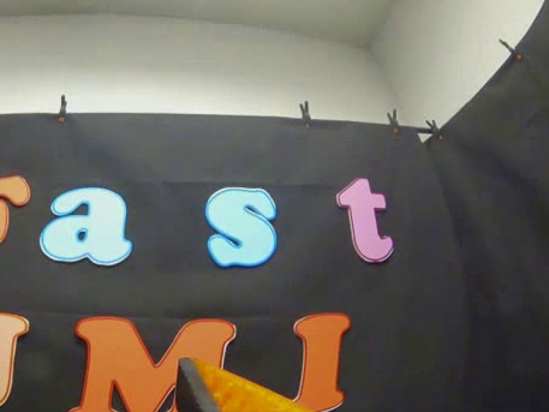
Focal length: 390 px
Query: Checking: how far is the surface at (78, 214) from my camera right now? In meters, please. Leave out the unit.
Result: 0.780
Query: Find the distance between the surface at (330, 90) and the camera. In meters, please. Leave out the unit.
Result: 2.328
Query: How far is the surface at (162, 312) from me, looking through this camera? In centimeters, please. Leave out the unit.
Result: 75.6
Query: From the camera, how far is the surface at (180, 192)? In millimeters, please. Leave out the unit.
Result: 876
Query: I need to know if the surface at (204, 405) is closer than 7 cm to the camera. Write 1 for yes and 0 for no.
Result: 0
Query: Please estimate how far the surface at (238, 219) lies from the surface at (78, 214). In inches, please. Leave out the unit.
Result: 14.6
